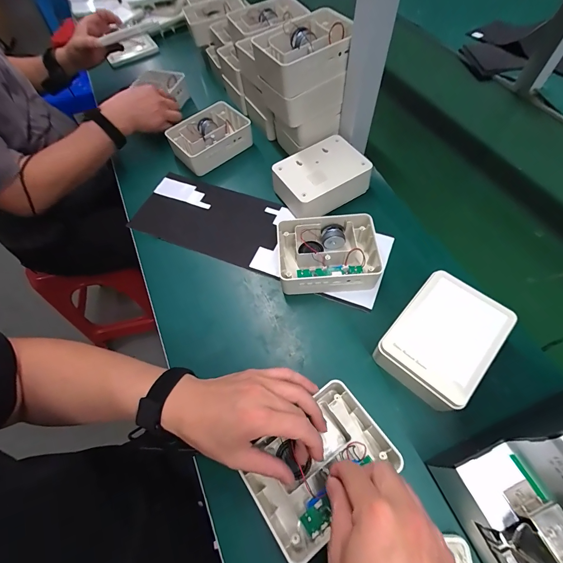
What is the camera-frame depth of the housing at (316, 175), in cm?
53.3
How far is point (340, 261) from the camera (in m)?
0.441
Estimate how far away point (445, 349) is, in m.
0.355
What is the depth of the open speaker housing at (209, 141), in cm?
62.6
